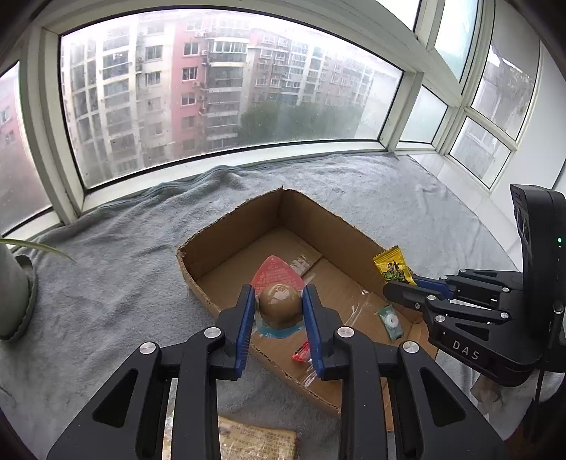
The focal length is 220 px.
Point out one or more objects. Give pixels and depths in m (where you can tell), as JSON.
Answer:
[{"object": "small teal wrapped candy", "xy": [390, 321], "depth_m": 0.223}, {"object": "open cardboard box", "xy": [226, 230], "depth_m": 0.232}, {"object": "tan printed packet", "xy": [256, 442]}, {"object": "grey plant pot", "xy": [14, 294]}, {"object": "crinkly yellow sachet", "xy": [393, 265], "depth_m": 0.168}, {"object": "vacuum-packed brown egg snack", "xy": [279, 305], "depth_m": 0.108}]

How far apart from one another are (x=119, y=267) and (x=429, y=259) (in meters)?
0.489

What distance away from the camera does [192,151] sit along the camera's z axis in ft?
1.167

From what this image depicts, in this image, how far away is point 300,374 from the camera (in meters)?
0.179

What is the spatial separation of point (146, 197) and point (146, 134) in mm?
107

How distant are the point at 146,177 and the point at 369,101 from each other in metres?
0.597

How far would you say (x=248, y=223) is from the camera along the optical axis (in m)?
0.258

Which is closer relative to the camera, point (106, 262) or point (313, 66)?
point (106, 262)

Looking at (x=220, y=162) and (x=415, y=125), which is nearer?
(x=220, y=162)

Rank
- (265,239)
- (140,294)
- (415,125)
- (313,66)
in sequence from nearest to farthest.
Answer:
(140,294), (265,239), (313,66), (415,125)

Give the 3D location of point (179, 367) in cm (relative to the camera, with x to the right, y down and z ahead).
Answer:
(-3.6, 4.8, 6.2)

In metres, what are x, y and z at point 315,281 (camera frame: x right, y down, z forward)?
(0.045, 0.055, 0.258)

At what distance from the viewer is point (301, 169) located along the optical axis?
443 mm

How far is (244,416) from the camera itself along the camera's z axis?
14.6cm

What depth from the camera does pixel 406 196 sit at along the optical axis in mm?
461

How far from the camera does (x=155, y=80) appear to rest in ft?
0.741

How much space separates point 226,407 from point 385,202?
447 millimetres

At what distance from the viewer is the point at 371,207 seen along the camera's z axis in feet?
1.301
